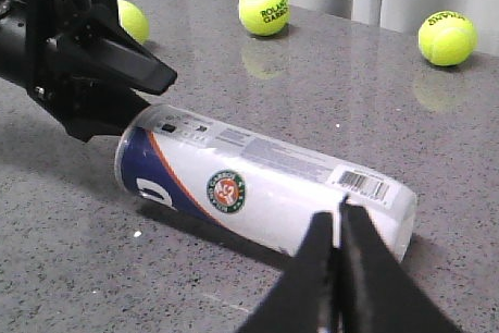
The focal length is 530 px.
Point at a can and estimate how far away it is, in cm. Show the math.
Position in the image: (260, 185)
Edge pixels: (118, 145), (410, 236)
Apparent span = √((410 - 118)² + (236 - 145)²) = 306 px
Real span ≈ 20.9 cm
Distance = focal length · real span / apparent span = 530 · 20.9 / 306 = 36.2 cm
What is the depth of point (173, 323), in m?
0.334
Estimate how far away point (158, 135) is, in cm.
37.1
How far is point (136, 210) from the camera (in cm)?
41.9
